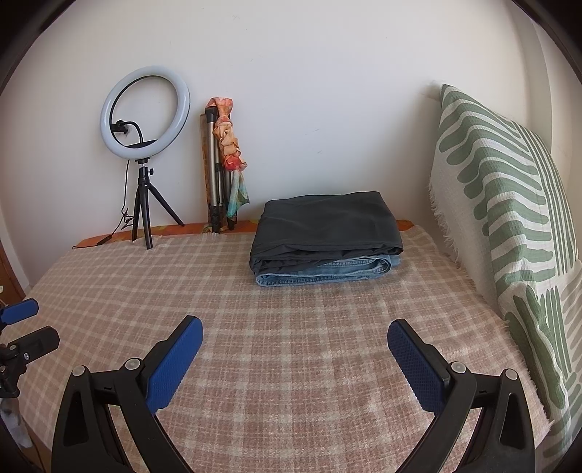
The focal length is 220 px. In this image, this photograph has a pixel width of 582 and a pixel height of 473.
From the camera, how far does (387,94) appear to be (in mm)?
418

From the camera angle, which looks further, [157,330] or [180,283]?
[180,283]

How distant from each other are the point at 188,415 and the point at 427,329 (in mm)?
323

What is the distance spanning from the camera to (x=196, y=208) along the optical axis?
568 mm

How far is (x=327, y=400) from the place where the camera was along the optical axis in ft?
0.644

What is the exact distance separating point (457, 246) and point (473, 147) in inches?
9.09

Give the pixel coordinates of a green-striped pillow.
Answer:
(509, 218)

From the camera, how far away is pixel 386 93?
0.418 meters

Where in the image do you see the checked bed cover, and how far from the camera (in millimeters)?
[291, 349], 255 millimeters

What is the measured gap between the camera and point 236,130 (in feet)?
1.535

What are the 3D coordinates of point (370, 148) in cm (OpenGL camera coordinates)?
(19.1, 25.8, -49.8)

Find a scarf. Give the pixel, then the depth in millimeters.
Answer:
(228,143), 426 millimeters

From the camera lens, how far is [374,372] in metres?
0.221

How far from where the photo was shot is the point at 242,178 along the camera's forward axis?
1.616 ft

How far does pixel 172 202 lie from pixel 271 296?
0.428 meters

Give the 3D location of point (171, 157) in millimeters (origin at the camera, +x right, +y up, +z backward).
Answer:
(-323, 247, -487)

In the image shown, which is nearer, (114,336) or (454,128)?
(114,336)

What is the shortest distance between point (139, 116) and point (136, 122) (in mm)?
17

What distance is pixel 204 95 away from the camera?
412mm

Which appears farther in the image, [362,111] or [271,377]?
[362,111]

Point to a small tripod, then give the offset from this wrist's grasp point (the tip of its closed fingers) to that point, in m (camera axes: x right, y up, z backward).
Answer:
(143, 188), offset (-0.370, 0.192, -0.315)
